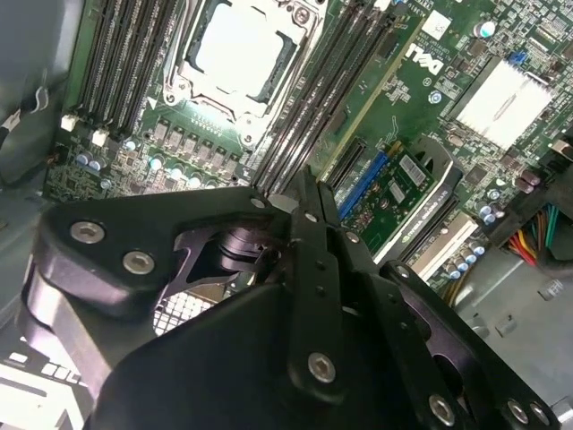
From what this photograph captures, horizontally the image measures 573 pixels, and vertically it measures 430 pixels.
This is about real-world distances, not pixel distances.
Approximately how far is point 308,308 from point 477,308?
0.25m

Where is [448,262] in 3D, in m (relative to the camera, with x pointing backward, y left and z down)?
(-0.289, -0.133, 0.041)

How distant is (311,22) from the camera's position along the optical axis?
0.20 metres

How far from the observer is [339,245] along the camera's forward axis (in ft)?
0.42

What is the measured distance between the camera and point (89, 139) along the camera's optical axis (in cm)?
24.5

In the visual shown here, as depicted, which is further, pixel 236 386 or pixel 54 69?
pixel 54 69

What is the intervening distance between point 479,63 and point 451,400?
21.2 centimetres

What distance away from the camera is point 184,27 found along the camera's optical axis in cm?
20.6

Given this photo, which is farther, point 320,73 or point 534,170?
point 534,170

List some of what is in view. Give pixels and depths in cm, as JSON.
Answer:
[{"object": "socket", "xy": [240, 49], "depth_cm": 20.8}]

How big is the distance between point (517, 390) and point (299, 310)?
62mm

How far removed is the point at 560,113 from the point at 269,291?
9.71 inches

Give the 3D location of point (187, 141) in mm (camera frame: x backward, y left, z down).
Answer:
(-237, 65, -48)

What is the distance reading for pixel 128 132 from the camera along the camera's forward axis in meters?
0.24

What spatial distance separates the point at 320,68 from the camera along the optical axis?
0.712ft

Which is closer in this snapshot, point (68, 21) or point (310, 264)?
point (310, 264)

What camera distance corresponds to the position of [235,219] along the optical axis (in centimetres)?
10.8

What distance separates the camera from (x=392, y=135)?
0.24m
